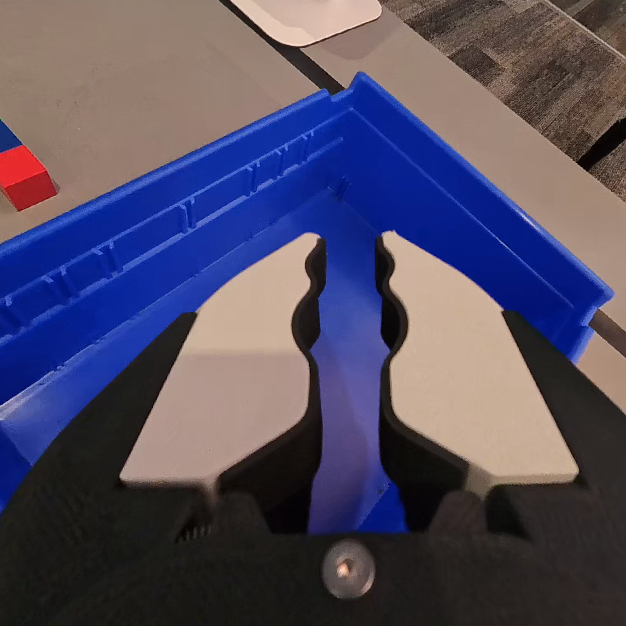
Range to the spot at pixel (328, 144)?
a. 6.1 inches
b. 11.9 inches
b. 11.9 inches
How far back from the lens is the spot at pixel (411, 364)?
a. 1.0 inches
b. 1.8 inches
c. 3.3 inches
c. 3.3 inches
Range to the spot at pixel (531, 408)?
a. 12.7 inches
b. 1.4 inches
c. 6.0 inches
d. 2.9 inches
d. 2.9 inches
Camera distance of the spot at pixel (408, 1)?
a. 69.7 inches
b. 36.8 inches
a. 69.7 inches
Could you check if the spot at pixel (35, 26) is closer to the camera than 8 inches?
a. Yes
b. No
b. No
